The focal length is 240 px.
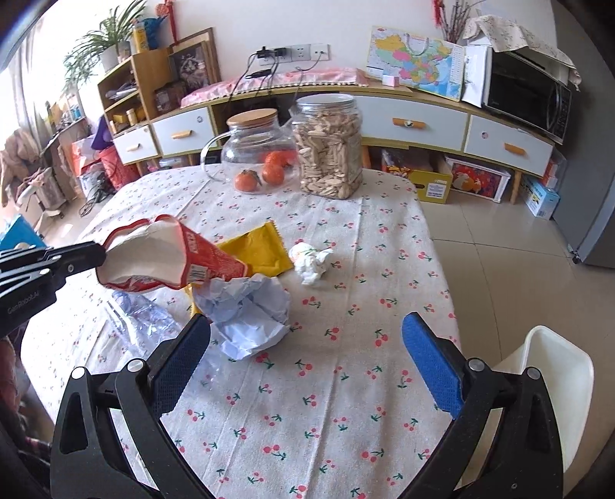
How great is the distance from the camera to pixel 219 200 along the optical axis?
1.266ft

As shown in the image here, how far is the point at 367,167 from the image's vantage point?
924 mm

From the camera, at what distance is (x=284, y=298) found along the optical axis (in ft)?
0.688

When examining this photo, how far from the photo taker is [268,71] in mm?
781

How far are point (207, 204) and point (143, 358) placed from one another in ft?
0.900

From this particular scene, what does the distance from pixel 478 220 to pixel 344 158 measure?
0.768 meters

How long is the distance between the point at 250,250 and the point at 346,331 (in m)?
0.138

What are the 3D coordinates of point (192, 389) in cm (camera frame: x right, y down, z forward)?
(-10.9, 13.2, 17.7)

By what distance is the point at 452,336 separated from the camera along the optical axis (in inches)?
7.76

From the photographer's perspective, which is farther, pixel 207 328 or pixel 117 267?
pixel 117 267

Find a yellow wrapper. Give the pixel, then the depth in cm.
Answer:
[261, 253], 26.6 cm

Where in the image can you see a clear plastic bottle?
(142, 315)

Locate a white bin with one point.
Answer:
[546, 369]

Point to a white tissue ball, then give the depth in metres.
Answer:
(311, 261), 0.243 metres

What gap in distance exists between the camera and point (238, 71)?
903 millimetres

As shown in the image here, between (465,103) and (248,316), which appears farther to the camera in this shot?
(465,103)

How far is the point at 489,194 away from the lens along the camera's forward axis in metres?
0.834

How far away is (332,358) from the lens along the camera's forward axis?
195 mm

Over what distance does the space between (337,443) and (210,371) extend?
0.434 ft

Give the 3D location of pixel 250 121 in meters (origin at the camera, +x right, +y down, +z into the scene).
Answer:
(-0.088, -0.198, 0.318)
